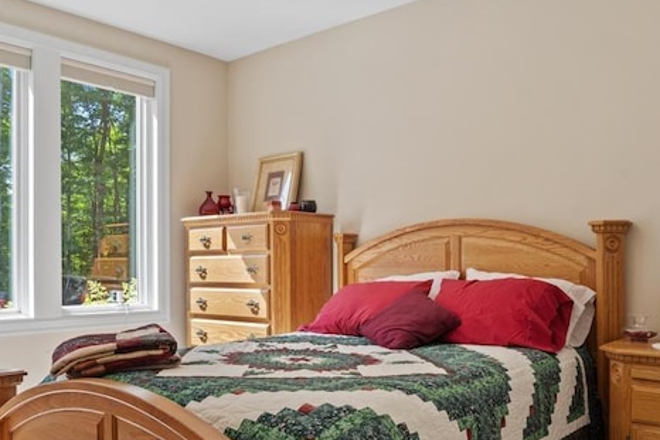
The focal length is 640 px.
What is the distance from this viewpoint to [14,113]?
375cm

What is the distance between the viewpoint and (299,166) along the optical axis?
170 inches

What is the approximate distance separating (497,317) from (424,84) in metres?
1.58

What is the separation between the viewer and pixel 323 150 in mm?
4243

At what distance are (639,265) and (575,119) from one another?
30.0 inches

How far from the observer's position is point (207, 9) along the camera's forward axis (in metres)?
3.88

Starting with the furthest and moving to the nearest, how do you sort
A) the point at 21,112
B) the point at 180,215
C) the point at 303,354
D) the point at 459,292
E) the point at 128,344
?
the point at 180,215
the point at 21,112
the point at 459,292
the point at 303,354
the point at 128,344

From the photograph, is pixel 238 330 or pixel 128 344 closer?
pixel 128 344

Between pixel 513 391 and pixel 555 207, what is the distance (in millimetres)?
1303

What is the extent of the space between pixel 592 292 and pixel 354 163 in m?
1.68

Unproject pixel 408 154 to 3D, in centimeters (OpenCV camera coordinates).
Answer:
(46, -38, 382)

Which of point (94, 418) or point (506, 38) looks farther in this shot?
point (506, 38)

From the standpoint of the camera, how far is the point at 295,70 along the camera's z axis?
4.43 metres

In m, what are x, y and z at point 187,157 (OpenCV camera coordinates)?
(-1.01, -0.44, 4.56)

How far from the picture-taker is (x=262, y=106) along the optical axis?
15.2 feet

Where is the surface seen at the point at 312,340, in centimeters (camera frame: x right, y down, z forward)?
(-8, 55, 294)

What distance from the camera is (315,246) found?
4.00 metres

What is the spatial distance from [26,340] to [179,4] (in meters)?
2.13

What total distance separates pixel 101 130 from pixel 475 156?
2.38 metres

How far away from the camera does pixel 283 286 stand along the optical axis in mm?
3753

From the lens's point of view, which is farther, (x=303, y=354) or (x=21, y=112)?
(x=21, y=112)

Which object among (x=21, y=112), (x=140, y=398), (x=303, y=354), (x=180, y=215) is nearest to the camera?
(x=140, y=398)

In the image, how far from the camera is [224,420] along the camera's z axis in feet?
5.24
